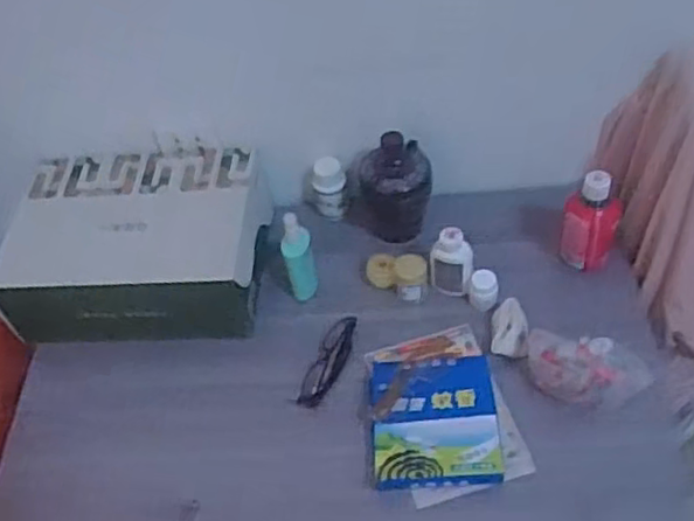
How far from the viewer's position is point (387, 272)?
1.081 metres

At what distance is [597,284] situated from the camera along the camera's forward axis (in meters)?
1.136

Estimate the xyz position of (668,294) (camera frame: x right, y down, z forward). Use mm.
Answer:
(444, 48, 1063)

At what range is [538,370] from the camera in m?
0.927

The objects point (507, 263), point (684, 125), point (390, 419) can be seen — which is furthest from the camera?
point (507, 263)

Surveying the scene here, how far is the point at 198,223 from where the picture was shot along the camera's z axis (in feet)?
3.383

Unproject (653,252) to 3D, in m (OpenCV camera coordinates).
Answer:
(0.424, -0.010, 1.064)

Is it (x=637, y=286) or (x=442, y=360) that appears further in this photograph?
(x=637, y=286)

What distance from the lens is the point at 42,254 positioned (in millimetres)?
1000

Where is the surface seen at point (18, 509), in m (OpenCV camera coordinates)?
(-0.367, 0.278, 0.861)

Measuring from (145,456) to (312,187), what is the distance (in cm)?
45.3

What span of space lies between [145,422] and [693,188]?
29.91 inches

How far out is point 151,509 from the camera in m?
0.890

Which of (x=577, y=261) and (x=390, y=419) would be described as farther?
(x=577, y=261)

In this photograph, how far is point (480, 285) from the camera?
3.453ft

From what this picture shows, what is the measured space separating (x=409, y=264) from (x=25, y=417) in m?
0.525

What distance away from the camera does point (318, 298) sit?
108.7cm

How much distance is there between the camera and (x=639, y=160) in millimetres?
1119

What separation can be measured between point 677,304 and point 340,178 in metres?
0.514

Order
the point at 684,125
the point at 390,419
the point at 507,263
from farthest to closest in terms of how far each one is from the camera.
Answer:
the point at 507,263, the point at 684,125, the point at 390,419

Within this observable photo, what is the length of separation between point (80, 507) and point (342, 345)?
0.369 metres

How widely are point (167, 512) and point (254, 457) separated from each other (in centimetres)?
11.8

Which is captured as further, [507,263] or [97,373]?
[507,263]
